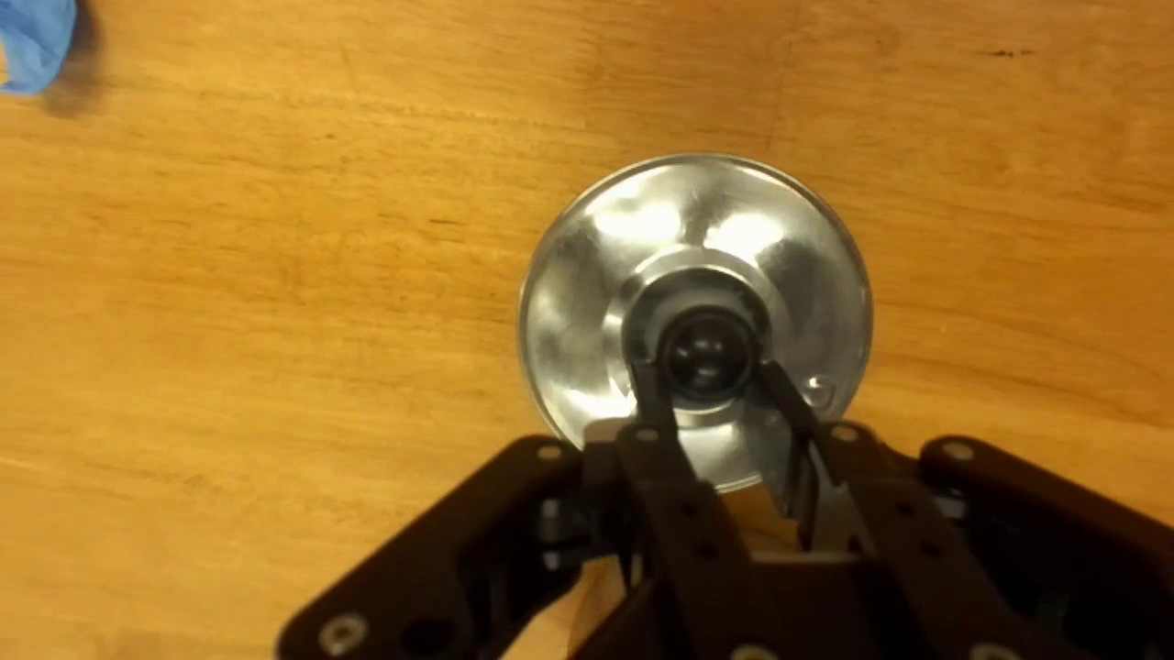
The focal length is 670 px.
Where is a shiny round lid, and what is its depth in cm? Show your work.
Location: (699, 232)
Opposite edges: (520, 311), (865, 275)
Apparent span = sqrt((865 - 520)^2 + (311 - 275)^2) = 347 px
Real span: about 9.6 cm
Distance from the camera = focal length * real span / apparent span = 670 * 9.6 / 347 = 18.5 cm
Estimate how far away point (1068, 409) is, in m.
0.251
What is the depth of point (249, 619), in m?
0.287
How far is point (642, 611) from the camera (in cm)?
8.6
